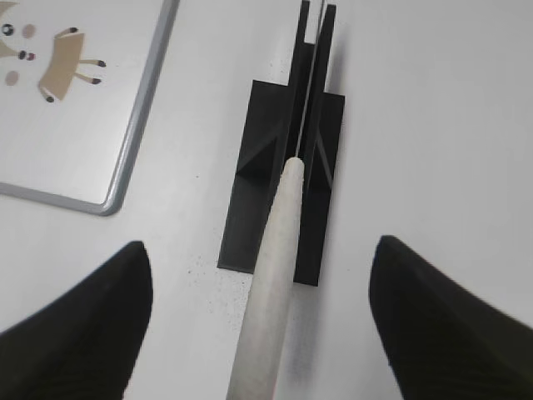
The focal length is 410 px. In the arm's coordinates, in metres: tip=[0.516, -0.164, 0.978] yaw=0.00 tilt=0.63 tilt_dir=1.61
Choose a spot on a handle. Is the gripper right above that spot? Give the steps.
Handle: at (275, 275)
Going straight down, the gripper lands at: (266, 269)
Gap right in the image ≈ 0.003 m
Gap up in the image ≈ -0.002 m
Image right, in the arm's axes = (cos(yaw), sin(yaw)) = (cos(0.00), sin(0.00)) = (1.000, 0.000)
Image up, in the arm's axes = (-sin(yaw), cos(yaw)) = (0.000, 1.000)
Move = gap right * image right + gap up * image up = 0.003 * (1.000, 0.000) + (-0.002) * (0.000, 1.000) = (0.003, -0.002) m
Goal = tip + move = (0.516, -0.164) + (0.003, -0.002) = (0.519, -0.166) m
Distance to move = sqrt(0.003^2 + (-0.002)^2) = 0.004 m
Lined up (within 0.02 m)? 0.004 < 0.02, so yes
